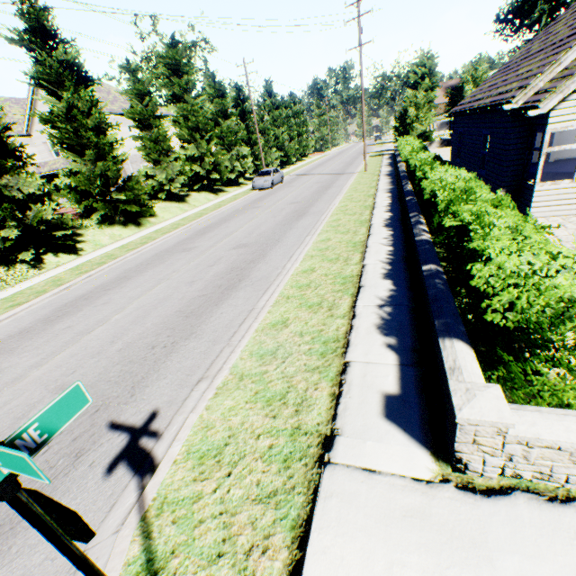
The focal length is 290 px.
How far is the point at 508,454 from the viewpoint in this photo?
108 inches

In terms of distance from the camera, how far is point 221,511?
9.98ft

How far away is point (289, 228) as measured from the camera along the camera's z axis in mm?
13312

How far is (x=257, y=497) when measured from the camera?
3.11 m

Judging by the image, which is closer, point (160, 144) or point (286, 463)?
point (286, 463)

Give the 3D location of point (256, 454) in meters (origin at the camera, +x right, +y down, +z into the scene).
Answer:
(-0.38, 2.05, 3.55)

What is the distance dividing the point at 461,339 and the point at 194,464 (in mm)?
3706

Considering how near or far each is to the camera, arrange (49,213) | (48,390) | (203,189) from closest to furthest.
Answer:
(48,390), (49,213), (203,189)

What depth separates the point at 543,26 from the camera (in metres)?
51.1

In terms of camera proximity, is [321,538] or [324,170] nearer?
[321,538]

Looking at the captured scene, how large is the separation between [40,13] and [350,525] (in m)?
22.9

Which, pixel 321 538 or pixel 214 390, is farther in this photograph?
pixel 214 390

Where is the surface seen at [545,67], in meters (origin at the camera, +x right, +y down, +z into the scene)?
(7.28, -6.21, 8.13)

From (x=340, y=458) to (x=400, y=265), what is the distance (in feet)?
18.0

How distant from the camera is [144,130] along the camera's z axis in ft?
68.5

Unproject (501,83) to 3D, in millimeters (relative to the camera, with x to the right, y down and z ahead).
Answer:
(8495, -8137, 11445)

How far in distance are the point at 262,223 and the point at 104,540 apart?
43.9ft

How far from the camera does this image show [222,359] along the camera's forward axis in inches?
217

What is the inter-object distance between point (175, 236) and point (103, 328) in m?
9.45

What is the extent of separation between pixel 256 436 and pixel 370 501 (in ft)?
5.03

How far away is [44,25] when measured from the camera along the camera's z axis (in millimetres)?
14016

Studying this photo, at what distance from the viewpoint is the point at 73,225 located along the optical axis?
16.4 meters

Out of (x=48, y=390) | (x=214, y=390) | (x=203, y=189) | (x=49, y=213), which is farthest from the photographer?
(x=203, y=189)
